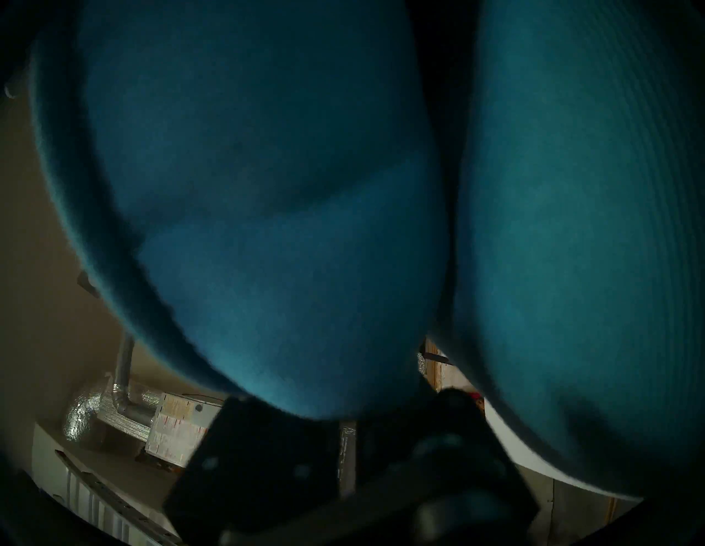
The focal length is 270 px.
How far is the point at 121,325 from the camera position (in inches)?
83.90

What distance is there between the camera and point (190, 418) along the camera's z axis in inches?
49.52

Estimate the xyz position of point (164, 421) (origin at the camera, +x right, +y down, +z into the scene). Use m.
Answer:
(-0.992, 0.803, 1.246)

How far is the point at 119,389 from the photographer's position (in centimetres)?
139.8

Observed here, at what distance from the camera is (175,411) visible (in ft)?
4.189

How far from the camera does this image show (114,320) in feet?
6.739

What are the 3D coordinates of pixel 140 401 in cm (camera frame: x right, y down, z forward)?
(-133.7, 83.7, 146.8)

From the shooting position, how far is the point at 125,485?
3.623 feet

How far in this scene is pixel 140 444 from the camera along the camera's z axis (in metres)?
1.780

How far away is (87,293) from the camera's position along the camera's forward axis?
1.788m

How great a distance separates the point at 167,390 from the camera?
200.6 centimetres
